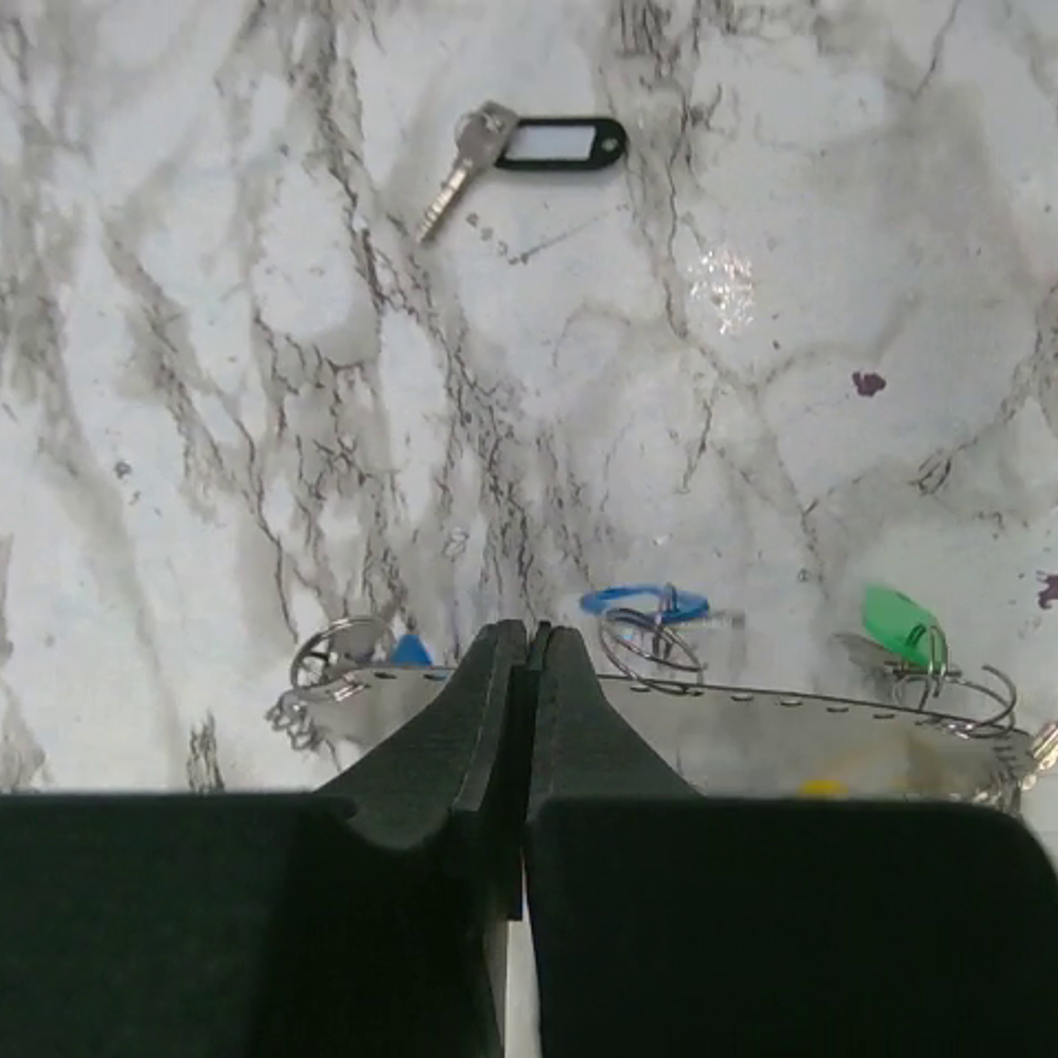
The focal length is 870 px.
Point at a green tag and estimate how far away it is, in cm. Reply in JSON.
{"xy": [898, 622], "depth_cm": 25.3}
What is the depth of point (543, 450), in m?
0.287
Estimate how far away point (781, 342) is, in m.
0.267
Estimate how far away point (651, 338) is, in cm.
27.9
